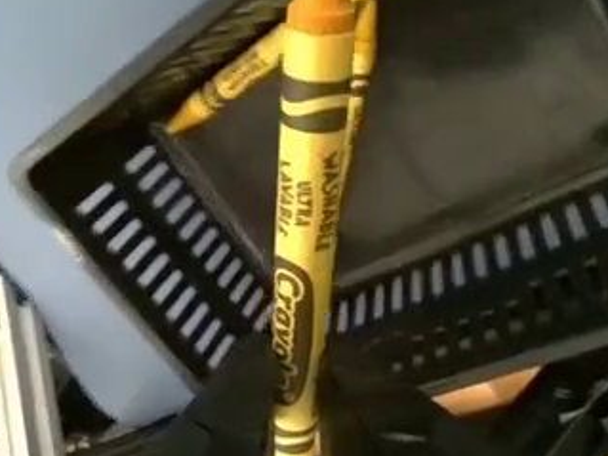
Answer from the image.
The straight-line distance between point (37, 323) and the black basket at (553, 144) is 0.213 m.
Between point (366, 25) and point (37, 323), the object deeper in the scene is point (37, 323).
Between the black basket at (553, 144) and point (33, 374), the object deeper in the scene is point (33, 374).
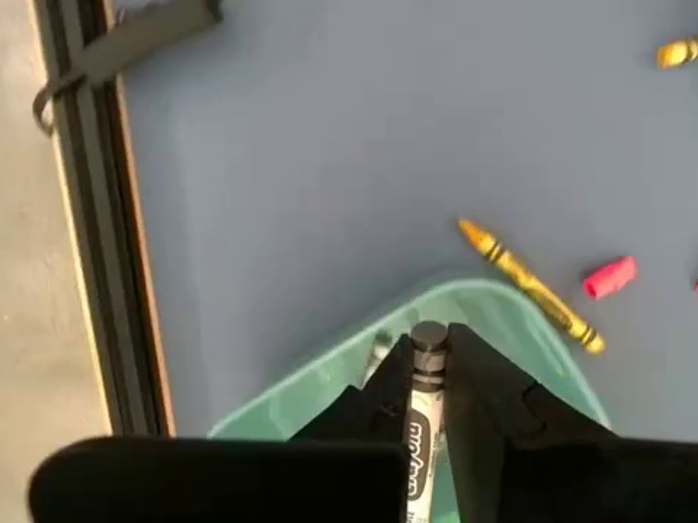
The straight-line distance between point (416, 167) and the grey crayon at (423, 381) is 0.142 m.
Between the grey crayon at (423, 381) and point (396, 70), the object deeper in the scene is point (396, 70).
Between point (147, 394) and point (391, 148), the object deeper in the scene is point (147, 394).
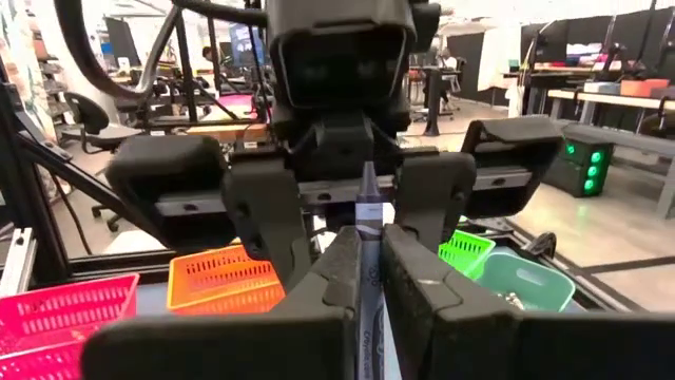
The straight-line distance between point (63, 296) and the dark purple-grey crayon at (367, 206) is 0.486 m.
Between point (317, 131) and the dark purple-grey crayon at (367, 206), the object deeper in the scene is point (317, 131).
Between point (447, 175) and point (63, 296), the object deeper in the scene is point (63, 296).
